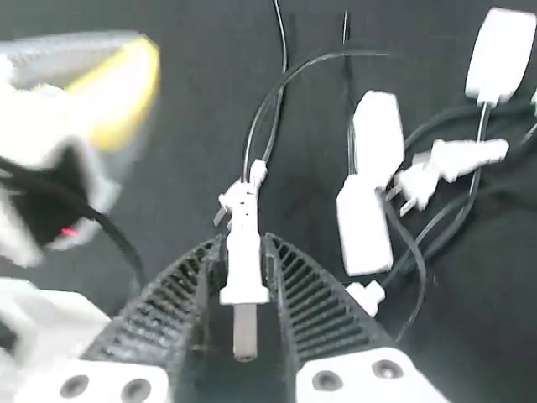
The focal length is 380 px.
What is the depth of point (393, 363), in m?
0.078
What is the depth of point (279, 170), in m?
0.263
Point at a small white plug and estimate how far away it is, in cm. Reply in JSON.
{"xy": [370, 295], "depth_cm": 21.4}
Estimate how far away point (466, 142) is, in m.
0.244
